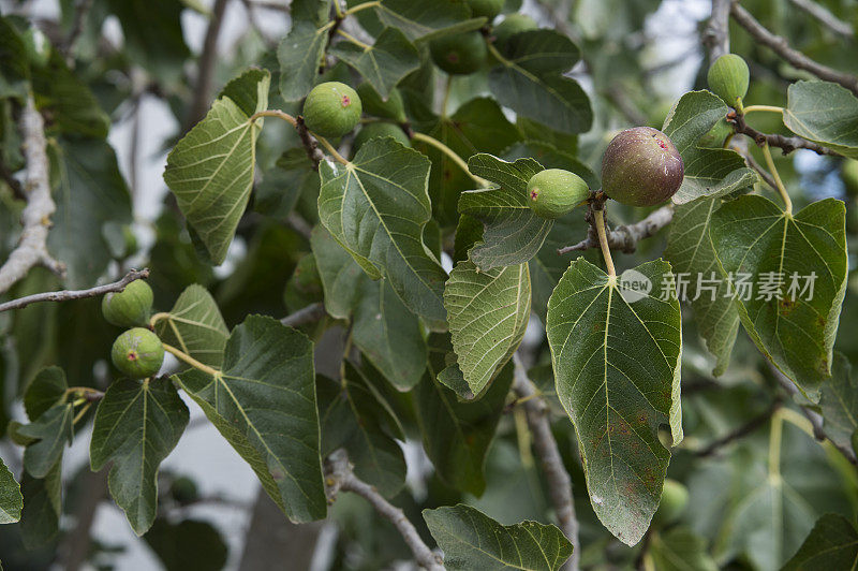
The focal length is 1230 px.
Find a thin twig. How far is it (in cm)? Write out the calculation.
Position in the image: (627, 233)
Edges: (560, 254), (672, 217)
Span in the image = √((672 - 560)² + (254 - 217)²) = 118 px
True span ≈ 5.9 cm
Distance from the camera = focal length · true span / span in the image = 1230 · 5.9 / 118 = 61.5 cm
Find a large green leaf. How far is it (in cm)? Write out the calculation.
Position in the image: (619, 385)
Edges: (606, 274), (632, 544)
Span in the image = √((632 - 606)² + (544 - 274)²) = 271 px
True span ≈ 11.8 cm
Distance from the camera = focal length · true span / span in the image = 1230 · 11.8 / 271 = 53.6 cm
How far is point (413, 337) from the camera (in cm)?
65.4
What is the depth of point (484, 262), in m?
0.55
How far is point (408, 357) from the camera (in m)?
0.65
